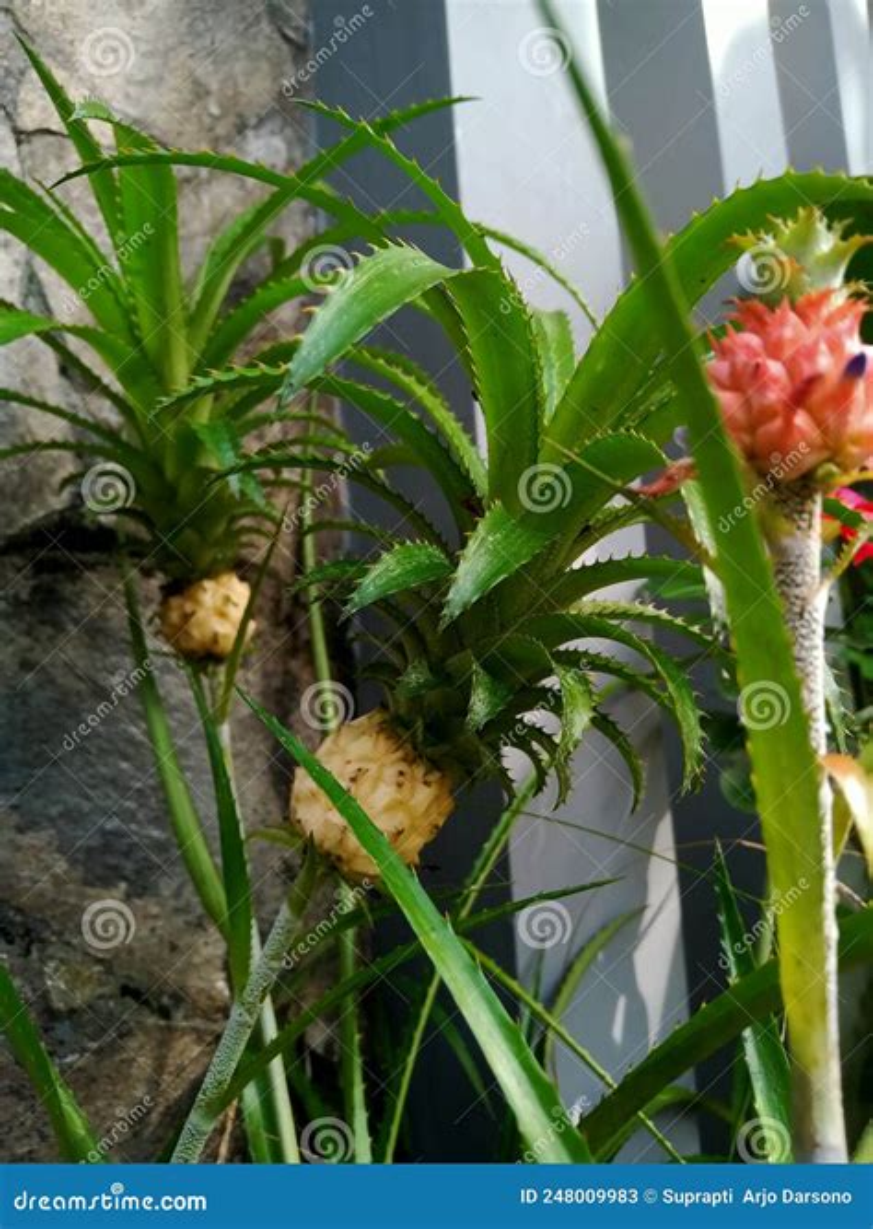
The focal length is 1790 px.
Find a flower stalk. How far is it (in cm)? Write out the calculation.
Pixel: (811, 673)
Edge pixels: (800, 479), (827, 1159)
Size in the image = √((827 - 800)² + (1159 - 479)²) = 681 px
Real size ≈ 21.0 cm
Distance = focal length · real size / size in the image = 1790 · 21.0 / 681 = 55.2 cm
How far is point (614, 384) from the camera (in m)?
0.776
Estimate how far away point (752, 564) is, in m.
0.518
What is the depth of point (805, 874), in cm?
53.0
